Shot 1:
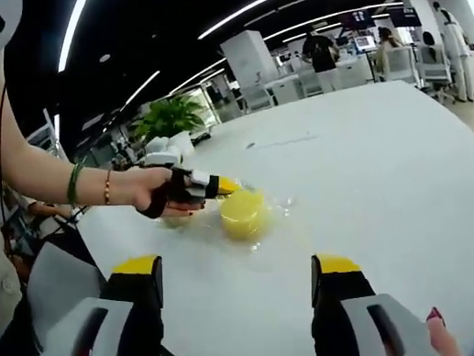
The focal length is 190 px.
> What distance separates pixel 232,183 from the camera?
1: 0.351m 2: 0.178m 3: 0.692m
1
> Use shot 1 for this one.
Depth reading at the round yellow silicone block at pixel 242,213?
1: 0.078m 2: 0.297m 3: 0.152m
2
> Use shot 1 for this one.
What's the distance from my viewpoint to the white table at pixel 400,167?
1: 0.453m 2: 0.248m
2
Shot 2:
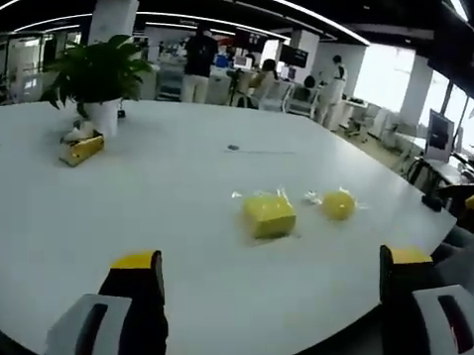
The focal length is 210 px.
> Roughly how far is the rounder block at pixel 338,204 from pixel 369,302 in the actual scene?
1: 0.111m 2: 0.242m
2
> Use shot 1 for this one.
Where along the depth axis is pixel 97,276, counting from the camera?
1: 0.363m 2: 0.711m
1
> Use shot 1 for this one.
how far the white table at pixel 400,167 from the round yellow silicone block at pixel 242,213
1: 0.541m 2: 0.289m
2
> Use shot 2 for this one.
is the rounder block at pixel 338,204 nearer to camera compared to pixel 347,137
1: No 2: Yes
2
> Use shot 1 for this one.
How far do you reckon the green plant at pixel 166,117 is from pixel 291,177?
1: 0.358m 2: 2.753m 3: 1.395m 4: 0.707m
4
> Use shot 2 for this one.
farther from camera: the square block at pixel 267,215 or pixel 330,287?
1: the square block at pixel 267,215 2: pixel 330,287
1
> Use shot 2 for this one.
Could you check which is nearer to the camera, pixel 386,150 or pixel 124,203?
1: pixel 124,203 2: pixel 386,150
1
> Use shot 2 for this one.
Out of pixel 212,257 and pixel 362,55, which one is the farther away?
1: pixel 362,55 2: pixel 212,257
1
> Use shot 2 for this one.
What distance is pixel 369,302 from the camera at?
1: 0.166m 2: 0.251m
2
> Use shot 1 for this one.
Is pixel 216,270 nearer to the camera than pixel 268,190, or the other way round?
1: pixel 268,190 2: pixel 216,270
2
